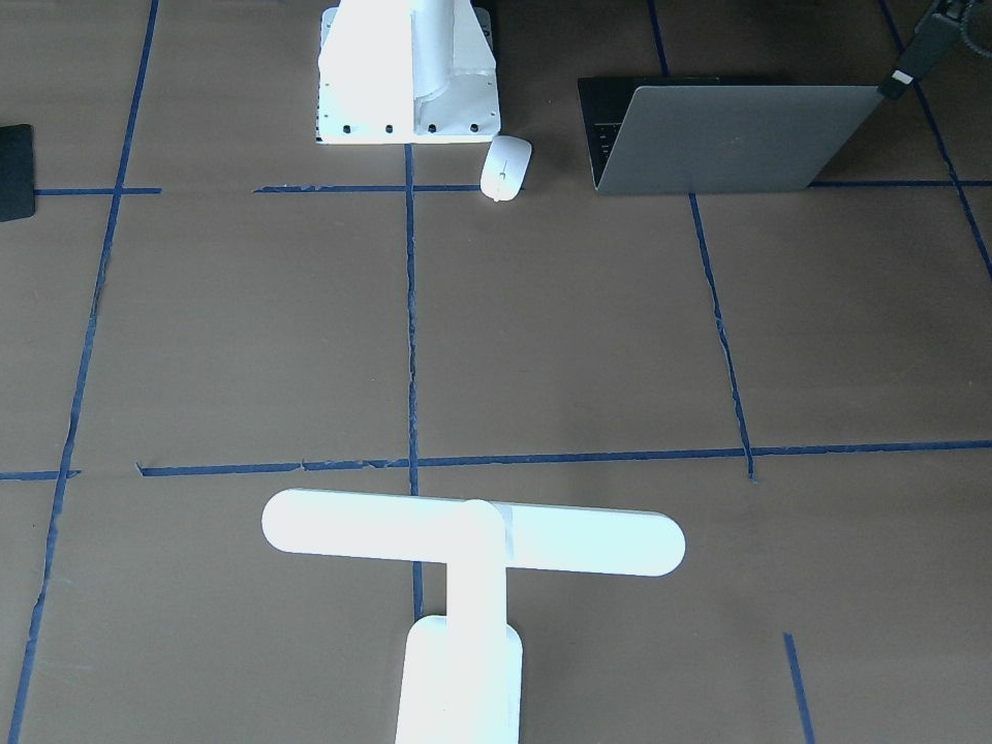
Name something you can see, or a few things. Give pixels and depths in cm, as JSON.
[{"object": "white computer mouse", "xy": [505, 164], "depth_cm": 99.2}, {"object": "grey laptop", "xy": [653, 134], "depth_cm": 87.7}, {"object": "white desk lamp", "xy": [463, 672], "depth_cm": 42.3}]
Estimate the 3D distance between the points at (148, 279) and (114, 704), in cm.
50.0
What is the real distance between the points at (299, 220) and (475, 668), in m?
0.70
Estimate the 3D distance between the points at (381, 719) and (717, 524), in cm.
42.6
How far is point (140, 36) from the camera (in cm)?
109.2
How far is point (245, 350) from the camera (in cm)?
88.5
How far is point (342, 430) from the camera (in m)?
0.85
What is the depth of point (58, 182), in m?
0.97
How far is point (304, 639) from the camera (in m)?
0.75
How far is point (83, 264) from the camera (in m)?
0.93
